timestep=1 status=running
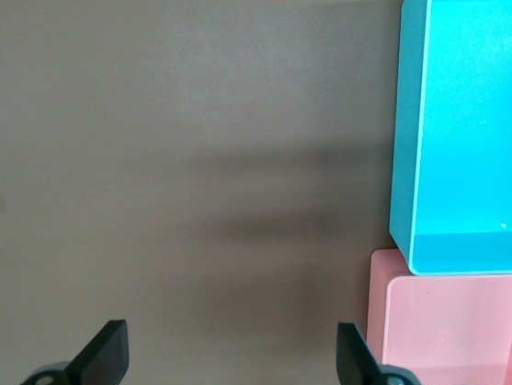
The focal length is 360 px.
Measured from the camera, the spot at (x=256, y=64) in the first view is 44.5 cm away.
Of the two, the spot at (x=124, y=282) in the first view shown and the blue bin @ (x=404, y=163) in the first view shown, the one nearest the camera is the blue bin @ (x=404, y=163) in the first view shown.
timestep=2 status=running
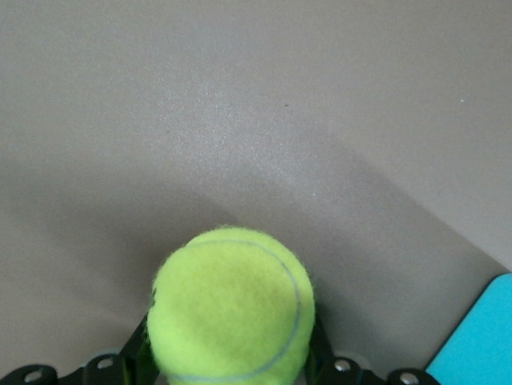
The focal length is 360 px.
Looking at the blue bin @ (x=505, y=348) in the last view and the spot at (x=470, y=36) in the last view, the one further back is the spot at (x=470, y=36) in the last view.
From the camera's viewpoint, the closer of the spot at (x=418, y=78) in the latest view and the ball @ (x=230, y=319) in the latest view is the ball @ (x=230, y=319) in the latest view.
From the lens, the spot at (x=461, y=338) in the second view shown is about 17.1 cm away.
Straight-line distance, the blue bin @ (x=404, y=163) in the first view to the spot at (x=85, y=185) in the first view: 41.5 cm.
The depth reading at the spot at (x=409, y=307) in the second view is 17.8 cm.
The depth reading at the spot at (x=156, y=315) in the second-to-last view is 53.5 cm.
